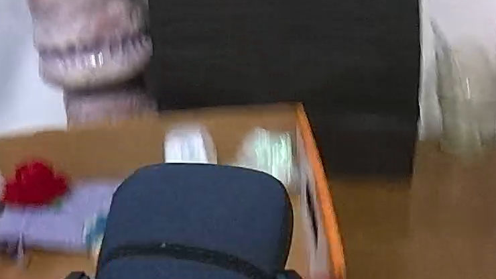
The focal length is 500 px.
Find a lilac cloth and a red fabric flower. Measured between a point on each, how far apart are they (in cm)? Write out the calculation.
Lilac cloth: at (57, 226), depth ~ 41.1 cm
Red fabric flower: at (35, 184), depth ~ 42.5 cm
Difference in the image plane ~ 4.2 cm
Depth difference = 42.5 - 41.1 = 1.4 cm
Straight-line distance = sqrt(difference in the image plane**2 + depth difference**2) = sqrt(4.2**2 + 1.4**2) = 4.4 cm
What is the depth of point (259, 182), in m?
0.148
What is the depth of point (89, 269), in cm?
38.5
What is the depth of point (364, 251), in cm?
36.3
